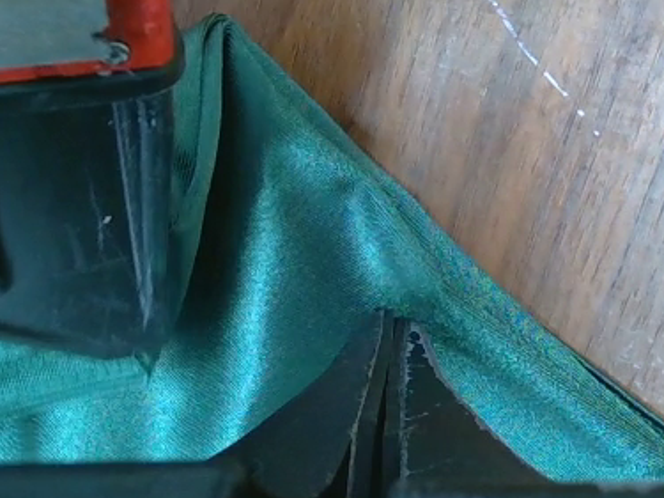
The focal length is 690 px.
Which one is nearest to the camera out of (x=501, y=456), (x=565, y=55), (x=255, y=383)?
(x=501, y=456)

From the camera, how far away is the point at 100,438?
0.172 metres

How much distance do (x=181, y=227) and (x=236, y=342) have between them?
0.028m

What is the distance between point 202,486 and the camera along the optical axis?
1.39 inches

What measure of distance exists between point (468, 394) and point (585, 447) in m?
0.028

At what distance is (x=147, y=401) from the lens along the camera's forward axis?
16.7 centimetres

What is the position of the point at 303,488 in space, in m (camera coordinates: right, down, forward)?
(-0.002, 0.022, 0.066)

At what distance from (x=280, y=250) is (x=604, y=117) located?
2.87 inches

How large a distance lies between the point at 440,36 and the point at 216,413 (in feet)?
0.317

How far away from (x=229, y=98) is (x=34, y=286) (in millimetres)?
56

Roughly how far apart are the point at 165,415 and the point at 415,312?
6.3 centimetres

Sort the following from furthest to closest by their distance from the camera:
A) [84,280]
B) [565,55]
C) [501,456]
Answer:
[565,55] > [84,280] > [501,456]

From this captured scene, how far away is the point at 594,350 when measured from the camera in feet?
0.474

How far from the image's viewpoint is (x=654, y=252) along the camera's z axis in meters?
0.137

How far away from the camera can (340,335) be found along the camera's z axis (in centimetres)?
15.3

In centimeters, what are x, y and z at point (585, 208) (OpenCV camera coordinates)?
(5.3, -0.8, 13.9)

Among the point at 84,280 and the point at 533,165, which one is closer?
the point at 84,280

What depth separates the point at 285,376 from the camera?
156 millimetres

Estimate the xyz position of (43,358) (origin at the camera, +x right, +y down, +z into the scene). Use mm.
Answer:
(-64, 25, 167)

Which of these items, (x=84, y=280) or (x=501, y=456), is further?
(x=84, y=280)

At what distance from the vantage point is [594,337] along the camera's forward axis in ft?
0.472

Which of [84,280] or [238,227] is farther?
[238,227]

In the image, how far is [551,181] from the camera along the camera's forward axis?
140 millimetres
